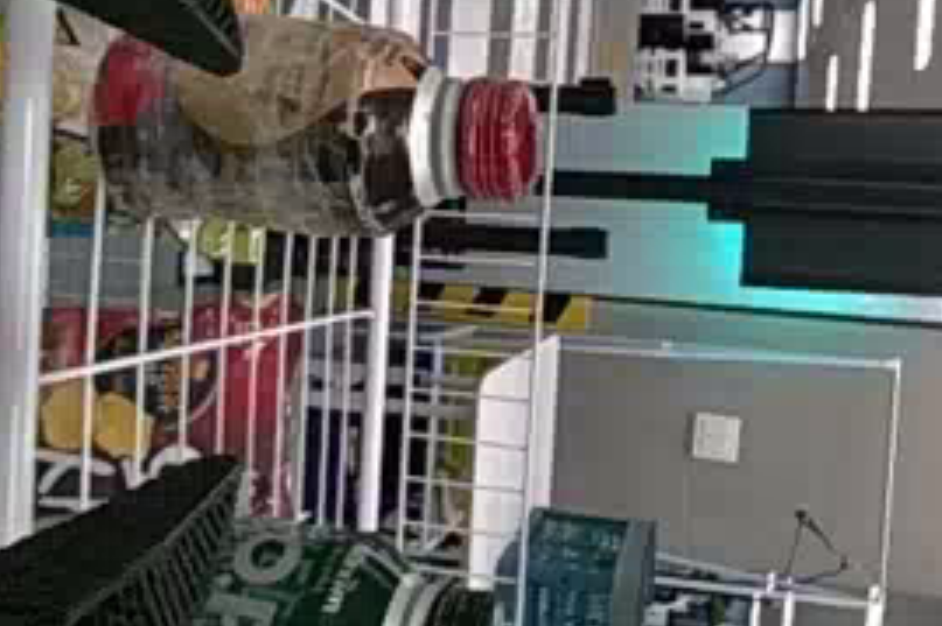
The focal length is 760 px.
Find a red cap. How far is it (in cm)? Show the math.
Pixel: (499, 106)
Opposite edges: (499, 82), (499, 197)
Size in pixels = 197 − 82 = 115 px
Physical size ≈ 3.4 cm
Depth = focal length × physical size ÷ size in pixels = 760 × 3.4 ÷ 115 = 22.5 cm
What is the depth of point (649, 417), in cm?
209.3
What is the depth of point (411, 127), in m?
0.217
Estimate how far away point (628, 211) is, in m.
2.149
